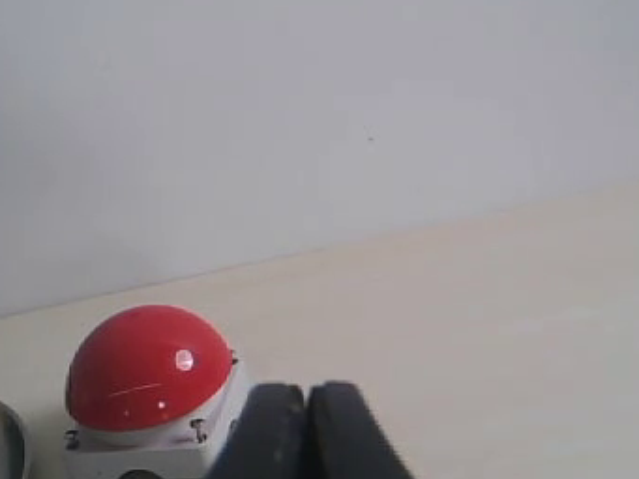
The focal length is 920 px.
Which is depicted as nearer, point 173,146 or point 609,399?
point 609,399

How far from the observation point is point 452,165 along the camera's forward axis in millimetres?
702

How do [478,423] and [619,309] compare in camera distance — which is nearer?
[478,423]

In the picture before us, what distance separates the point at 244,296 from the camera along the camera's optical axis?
65.9 cm

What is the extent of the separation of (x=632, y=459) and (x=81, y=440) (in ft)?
0.89

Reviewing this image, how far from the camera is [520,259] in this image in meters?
0.63

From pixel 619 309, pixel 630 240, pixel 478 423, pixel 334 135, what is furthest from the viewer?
pixel 334 135

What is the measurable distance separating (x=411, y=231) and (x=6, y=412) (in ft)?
1.05

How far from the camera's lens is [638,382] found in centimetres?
48.6

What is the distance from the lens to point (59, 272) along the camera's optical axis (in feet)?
2.33

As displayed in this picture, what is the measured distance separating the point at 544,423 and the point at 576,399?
26 mm

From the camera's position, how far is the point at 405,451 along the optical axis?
46.8 cm

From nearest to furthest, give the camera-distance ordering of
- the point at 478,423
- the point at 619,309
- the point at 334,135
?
the point at 478,423 < the point at 619,309 < the point at 334,135

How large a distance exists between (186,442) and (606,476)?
0.20 metres

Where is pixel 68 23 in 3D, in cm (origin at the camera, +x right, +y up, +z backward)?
(-17.2, 14.8, -62.4)

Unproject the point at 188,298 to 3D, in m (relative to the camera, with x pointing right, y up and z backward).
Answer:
(-0.096, -0.043, -0.675)

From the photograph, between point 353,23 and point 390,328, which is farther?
point 353,23

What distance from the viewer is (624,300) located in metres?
0.56

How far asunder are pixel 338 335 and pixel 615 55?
0.977 ft

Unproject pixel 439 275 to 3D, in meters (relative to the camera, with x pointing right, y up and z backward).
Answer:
(0.081, -0.025, -0.629)

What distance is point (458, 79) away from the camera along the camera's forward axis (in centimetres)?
67.1

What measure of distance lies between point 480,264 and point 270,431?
54.6 centimetres

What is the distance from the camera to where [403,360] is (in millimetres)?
543
